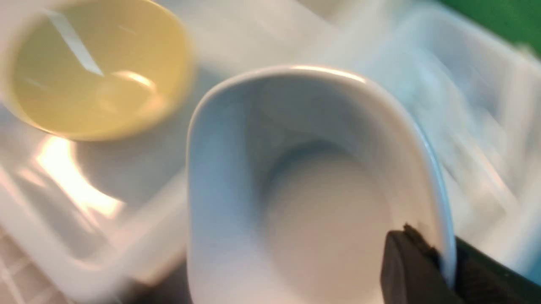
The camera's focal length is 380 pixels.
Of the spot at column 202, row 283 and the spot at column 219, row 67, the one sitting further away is the spot at column 219, row 67.
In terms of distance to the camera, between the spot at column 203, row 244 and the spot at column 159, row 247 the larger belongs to the spot at column 159, row 247.
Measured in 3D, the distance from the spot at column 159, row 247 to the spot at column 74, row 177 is 155 millimetres.
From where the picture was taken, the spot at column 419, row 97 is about 502 millimetres away.
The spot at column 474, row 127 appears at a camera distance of 472 millimetres.
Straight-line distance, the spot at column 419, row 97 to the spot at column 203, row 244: 401 millimetres.
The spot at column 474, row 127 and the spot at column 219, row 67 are 349 millimetres apart.
